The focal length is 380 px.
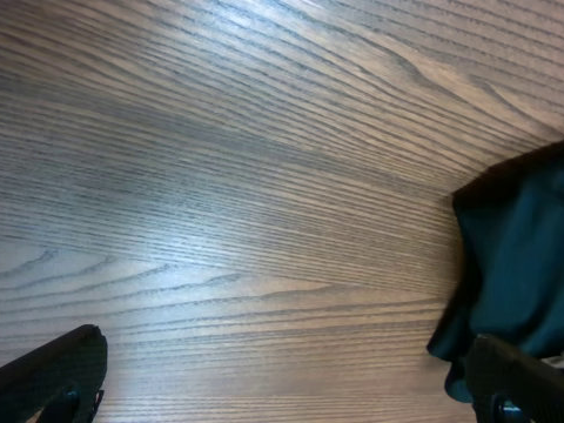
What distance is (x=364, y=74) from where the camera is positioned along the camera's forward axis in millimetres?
212

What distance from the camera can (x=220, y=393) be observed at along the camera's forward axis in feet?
0.999

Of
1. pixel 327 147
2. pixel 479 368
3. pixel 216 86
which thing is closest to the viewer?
pixel 479 368

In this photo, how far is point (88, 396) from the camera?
0.089 m

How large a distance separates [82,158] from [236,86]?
0.086m

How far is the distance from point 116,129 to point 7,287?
0.372 feet

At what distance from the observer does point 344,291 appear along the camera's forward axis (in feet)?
0.943

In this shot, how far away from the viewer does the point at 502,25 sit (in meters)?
0.219

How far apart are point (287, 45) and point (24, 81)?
12.4 centimetres

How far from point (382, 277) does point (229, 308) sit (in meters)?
0.117

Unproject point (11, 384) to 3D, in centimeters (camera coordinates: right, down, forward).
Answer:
(-4.6, 2.9, 6.5)

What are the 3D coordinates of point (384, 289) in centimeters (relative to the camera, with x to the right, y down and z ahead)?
(8.1, 6.1, 29.8)

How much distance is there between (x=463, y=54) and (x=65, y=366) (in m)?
0.242

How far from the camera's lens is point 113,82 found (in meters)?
0.182

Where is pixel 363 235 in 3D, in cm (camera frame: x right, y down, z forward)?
(5.7, 1.7, 26.7)

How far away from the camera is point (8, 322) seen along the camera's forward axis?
0.744 ft

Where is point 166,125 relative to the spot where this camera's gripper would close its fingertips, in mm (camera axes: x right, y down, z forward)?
(-60, -78, 102)

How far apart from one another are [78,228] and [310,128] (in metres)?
0.141

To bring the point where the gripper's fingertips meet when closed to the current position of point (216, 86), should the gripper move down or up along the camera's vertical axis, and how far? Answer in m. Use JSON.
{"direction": "up", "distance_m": 0.098}

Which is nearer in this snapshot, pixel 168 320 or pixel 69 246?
pixel 69 246

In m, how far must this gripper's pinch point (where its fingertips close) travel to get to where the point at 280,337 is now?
0.207

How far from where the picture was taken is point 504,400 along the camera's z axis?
8.0 cm

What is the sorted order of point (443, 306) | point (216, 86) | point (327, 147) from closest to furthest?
1. point (216, 86)
2. point (327, 147)
3. point (443, 306)

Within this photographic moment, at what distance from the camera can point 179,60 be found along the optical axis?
0.607 ft

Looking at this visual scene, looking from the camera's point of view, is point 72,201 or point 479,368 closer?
point 479,368

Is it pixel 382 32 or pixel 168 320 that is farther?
pixel 168 320

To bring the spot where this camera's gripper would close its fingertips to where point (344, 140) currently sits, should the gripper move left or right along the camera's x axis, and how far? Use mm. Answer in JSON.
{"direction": "right", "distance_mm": 37}
